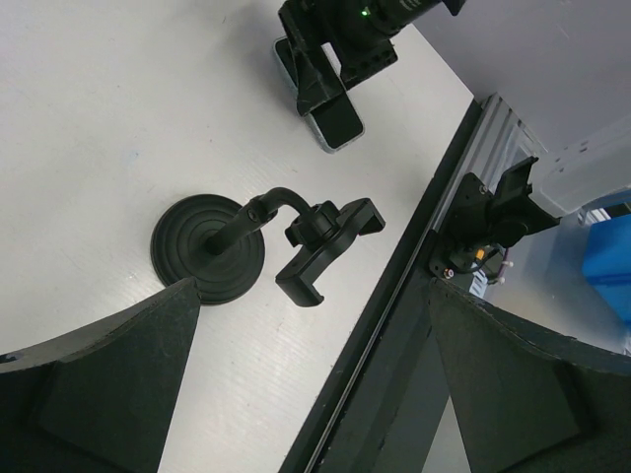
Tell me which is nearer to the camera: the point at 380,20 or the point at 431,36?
the point at 380,20

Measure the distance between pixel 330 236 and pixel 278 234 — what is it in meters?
0.217

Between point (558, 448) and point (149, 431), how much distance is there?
100 mm

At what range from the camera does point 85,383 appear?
7.8 cm

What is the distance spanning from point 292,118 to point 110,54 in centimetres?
20.2

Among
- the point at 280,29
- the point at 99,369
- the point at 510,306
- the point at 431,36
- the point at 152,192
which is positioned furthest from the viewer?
the point at 431,36

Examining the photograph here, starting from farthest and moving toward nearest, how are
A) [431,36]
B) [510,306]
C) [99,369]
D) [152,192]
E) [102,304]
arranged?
[431,36] > [510,306] > [152,192] > [102,304] > [99,369]

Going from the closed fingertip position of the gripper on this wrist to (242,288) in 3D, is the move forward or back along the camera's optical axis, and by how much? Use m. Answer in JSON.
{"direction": "forward", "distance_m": 0.238}

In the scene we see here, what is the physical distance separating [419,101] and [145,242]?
1.501 ft

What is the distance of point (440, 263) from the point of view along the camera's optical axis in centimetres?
53.6

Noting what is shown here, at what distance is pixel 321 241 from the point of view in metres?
0.220

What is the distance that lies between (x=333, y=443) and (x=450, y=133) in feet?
1.599

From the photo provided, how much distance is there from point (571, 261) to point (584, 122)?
251mm

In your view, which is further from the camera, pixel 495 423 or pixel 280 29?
pixel 280 29

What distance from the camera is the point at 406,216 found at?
537 millimetres

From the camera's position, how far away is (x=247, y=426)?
373mm

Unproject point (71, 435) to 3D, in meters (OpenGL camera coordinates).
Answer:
(-0.047, -0.037, -0.074)

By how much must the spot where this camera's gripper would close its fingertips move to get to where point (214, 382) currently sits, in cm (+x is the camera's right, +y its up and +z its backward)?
(-9.7, -11.6, -21.7)

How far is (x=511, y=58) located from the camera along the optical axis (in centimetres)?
65.4

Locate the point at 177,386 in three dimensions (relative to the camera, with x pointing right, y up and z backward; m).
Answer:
(-0.047, -0.049, -0.129)

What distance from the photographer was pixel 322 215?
223mm

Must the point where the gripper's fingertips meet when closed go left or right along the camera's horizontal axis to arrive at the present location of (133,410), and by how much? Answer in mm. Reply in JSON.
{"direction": "left", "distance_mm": 46}

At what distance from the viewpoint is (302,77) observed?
1.392 feet

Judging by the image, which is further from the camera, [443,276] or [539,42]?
[539,42]

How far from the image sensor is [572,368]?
0.221 ft

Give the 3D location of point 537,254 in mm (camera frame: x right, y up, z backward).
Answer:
(383, -21, -668)

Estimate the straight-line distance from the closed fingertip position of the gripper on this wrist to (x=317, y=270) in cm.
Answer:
6.6
